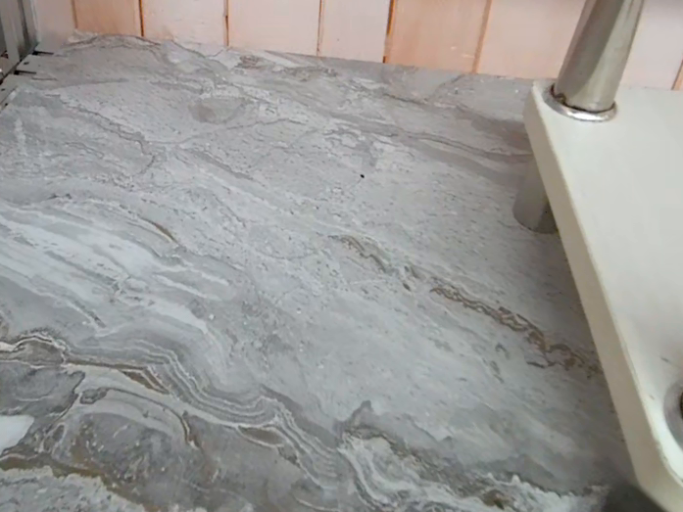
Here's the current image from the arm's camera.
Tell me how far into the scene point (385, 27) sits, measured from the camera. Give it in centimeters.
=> 45.8 cm
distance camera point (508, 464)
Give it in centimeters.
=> 25.1 cm
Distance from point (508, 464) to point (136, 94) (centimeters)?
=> 28.9 cm
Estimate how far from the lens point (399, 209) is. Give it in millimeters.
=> 342 mm
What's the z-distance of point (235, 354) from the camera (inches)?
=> 10.7 in
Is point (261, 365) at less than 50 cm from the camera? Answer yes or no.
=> yes
